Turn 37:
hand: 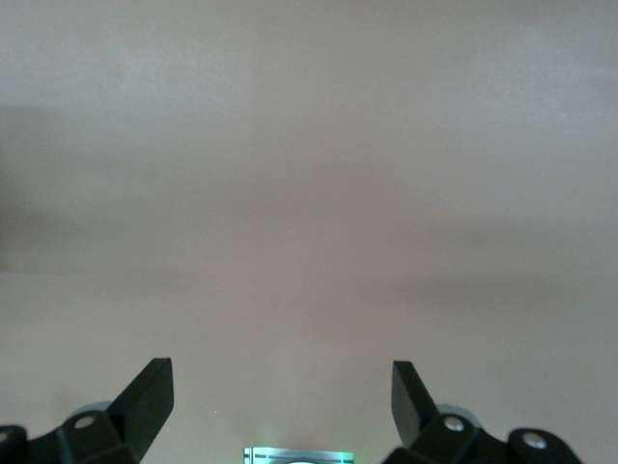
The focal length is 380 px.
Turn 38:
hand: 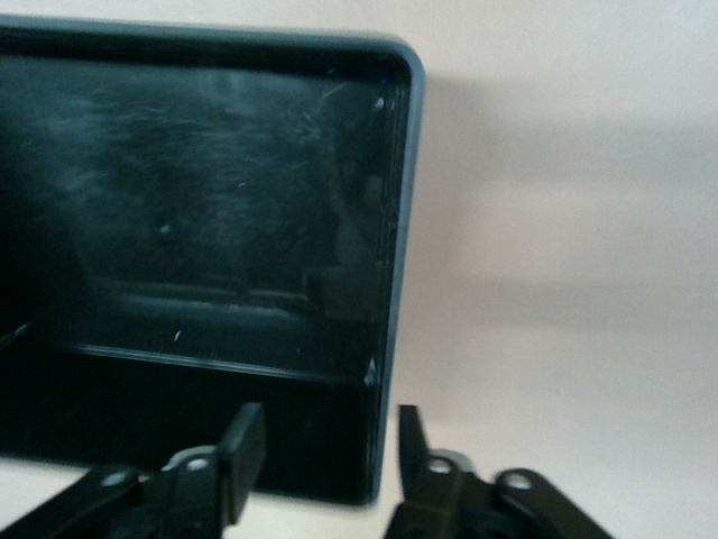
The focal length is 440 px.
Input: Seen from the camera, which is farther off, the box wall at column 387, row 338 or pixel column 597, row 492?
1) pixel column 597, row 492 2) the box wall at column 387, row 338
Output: 1)
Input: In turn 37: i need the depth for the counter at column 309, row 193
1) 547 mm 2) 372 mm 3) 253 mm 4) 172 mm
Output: 1)
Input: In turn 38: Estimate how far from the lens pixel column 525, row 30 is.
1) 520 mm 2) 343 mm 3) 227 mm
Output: 3)
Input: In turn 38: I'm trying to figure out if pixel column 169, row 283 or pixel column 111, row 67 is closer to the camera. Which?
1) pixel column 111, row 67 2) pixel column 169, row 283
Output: 1)
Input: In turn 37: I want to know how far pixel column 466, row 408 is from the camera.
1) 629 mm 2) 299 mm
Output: 1)
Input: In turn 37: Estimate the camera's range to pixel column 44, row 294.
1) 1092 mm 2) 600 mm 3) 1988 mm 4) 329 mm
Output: 2)
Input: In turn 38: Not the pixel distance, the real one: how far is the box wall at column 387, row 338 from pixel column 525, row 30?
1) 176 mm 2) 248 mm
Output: 1)
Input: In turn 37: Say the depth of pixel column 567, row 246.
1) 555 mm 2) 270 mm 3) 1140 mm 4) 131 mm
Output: 1)
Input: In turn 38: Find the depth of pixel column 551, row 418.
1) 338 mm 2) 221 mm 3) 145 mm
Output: 1)
